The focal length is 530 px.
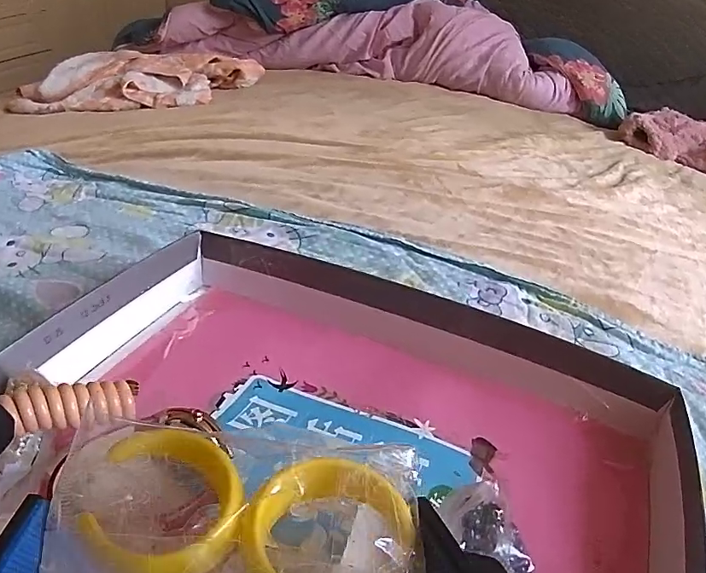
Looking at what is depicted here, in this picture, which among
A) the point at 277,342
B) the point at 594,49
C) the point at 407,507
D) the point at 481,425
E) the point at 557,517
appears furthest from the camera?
the point at 594,49

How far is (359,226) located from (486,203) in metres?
0.172

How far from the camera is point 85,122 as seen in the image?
74.9 cm

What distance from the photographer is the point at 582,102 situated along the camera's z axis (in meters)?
1.279

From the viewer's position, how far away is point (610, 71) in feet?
5.171

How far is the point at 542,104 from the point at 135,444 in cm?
140.3

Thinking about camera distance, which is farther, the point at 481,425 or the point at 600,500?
the point at 481,425

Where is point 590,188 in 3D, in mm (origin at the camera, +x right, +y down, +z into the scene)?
(344, -147, 690)

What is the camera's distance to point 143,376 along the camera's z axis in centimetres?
24.6

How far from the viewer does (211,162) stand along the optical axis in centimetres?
56.3

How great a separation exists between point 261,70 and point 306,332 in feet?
3.305

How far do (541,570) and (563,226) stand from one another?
1.375ft

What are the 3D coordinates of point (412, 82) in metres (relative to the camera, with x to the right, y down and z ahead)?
(0.183, -0.551, 1.344)

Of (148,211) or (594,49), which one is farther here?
(594,49)

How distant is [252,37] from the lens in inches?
51.84

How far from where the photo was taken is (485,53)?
1.278 metres

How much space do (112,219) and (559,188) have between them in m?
0.541

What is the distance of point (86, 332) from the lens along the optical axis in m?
0.240

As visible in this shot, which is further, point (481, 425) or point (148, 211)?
point (148, 211)

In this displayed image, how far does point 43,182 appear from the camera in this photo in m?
0.484

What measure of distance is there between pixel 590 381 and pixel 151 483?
23.5 centimetres

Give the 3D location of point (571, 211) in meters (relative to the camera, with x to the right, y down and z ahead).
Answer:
(0.263, -0.095, 0.584)

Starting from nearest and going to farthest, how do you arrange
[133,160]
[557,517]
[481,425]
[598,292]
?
[557,517], [481,425], [598,292], [133,160]
